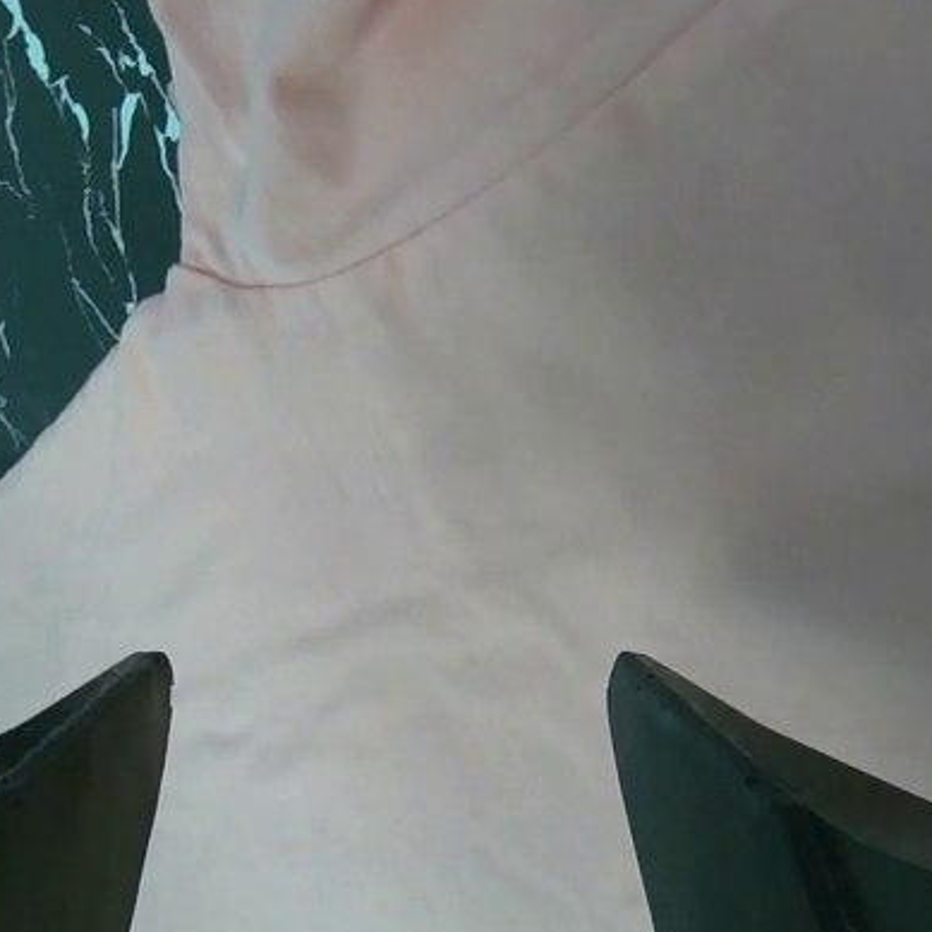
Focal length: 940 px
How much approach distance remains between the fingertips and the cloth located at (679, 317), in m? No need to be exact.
0.05 m

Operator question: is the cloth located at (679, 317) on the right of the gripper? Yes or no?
yes

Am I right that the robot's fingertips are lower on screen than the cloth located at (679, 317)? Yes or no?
yes

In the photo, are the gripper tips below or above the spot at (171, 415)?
below

